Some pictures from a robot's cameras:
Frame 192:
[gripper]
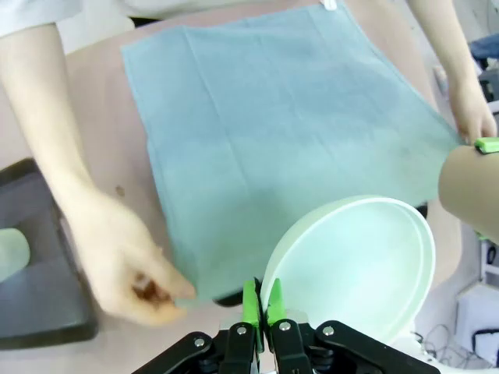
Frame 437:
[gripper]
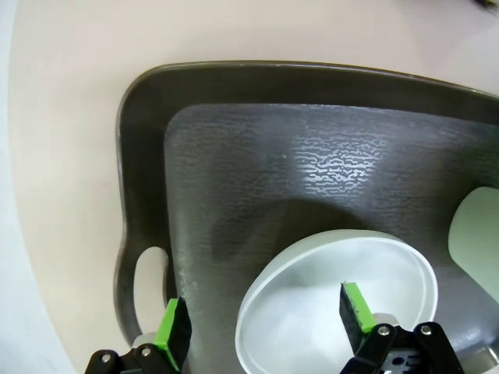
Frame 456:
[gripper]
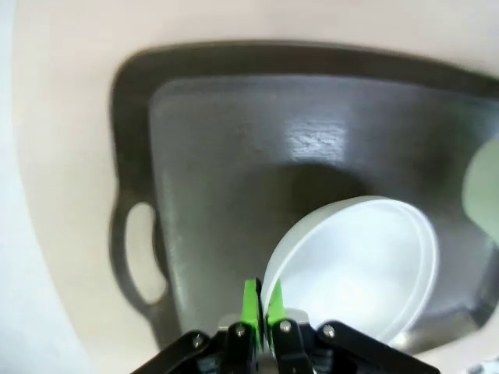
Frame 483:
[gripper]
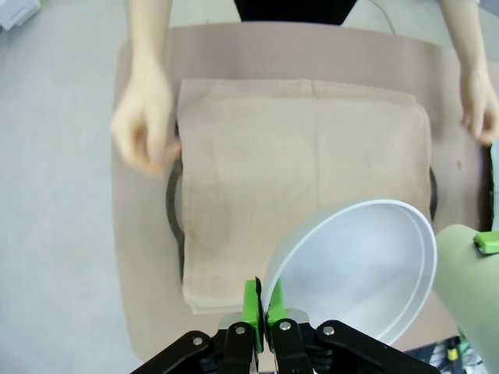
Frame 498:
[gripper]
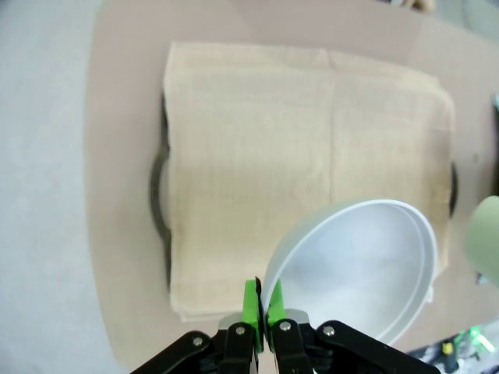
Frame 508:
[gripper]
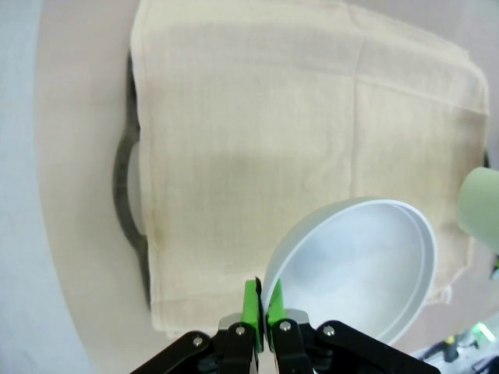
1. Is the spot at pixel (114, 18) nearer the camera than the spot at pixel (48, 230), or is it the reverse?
the spot at pixel (114, 18)
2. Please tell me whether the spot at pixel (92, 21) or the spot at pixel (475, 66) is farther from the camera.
the spot at pixel (475, 66)
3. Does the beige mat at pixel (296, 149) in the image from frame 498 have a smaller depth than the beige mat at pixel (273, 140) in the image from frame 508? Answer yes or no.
no
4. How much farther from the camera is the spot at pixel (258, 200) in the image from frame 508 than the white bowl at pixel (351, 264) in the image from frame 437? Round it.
10 cm
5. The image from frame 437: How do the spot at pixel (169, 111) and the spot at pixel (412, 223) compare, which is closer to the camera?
the spot at pixel (169, 111)
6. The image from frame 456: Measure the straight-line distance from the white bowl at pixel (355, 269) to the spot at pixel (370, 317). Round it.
around 4 cm
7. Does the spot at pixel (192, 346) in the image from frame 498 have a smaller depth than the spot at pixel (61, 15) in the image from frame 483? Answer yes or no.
yes
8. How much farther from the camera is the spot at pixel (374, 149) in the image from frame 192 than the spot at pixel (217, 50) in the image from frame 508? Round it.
17 cm
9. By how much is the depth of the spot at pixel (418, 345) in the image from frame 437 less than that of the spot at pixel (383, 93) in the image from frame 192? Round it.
34 cm
